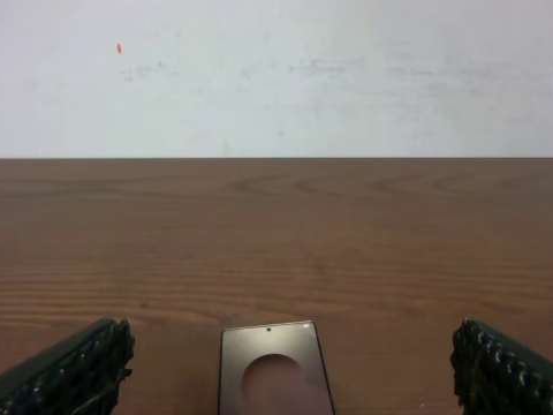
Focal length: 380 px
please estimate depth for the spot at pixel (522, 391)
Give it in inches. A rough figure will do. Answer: Maybe 3 inches.
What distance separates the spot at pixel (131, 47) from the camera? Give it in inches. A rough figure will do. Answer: 21 inches.
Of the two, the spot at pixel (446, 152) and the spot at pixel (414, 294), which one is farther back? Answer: The spot at pixel (446, 152), it's more distant.
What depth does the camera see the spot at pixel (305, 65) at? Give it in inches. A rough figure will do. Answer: Around 22 inches.
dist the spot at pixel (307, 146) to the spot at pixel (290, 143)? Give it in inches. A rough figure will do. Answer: Roughly 1 inch.
